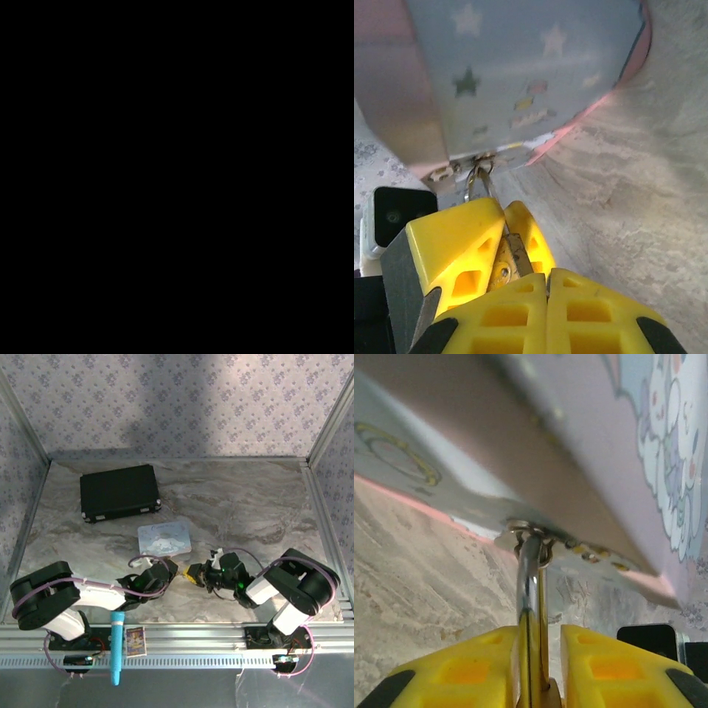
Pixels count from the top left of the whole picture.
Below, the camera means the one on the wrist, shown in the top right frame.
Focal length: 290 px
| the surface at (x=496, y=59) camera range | 70 mm |
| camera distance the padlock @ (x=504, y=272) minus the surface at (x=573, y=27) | 43 mm |
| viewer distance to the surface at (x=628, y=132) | 98 mm |
